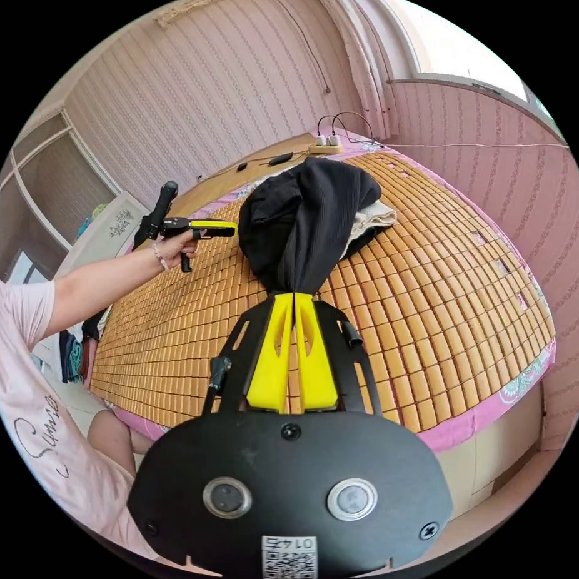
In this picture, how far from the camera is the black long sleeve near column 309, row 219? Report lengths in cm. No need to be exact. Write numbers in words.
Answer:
Twenty-six centimetres.
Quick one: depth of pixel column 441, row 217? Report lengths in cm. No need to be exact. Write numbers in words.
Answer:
Twenty-six centimetres.
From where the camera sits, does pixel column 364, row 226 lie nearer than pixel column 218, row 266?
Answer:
Yes.
